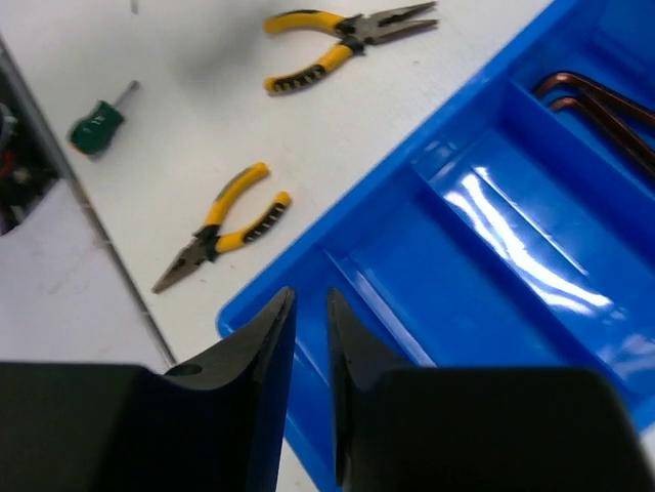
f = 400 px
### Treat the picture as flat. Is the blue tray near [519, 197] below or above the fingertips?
Above.

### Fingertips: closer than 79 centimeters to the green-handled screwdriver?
Yes.

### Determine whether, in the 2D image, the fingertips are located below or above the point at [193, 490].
Above.

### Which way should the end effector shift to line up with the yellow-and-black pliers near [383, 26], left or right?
right

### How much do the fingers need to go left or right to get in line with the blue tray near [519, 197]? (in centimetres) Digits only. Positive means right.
14.8

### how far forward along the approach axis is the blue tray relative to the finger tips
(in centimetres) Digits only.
13.8

